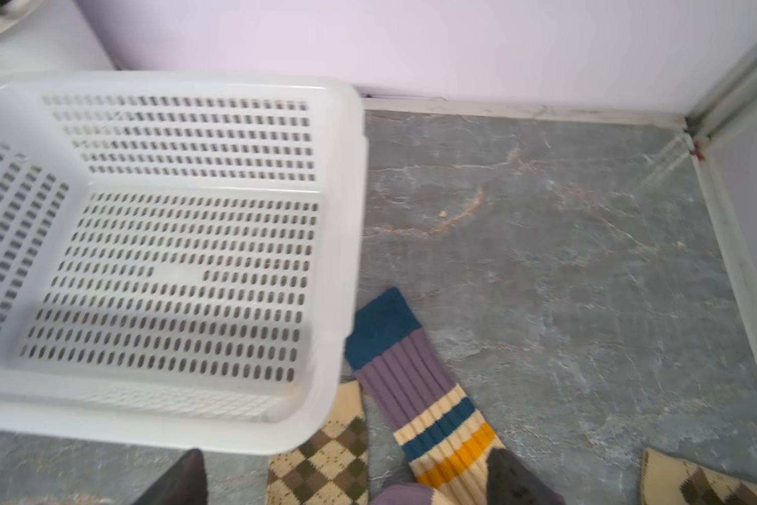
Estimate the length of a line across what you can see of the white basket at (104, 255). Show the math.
Real span ≈ 27.0 cm
Edges: (92, 438), (118, 72)
Span in pixels = √((118 − 92)² + (438 − 72)²) = 367 px
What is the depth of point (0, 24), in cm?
27.7
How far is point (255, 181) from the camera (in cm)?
35.9
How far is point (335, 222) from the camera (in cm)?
23.2
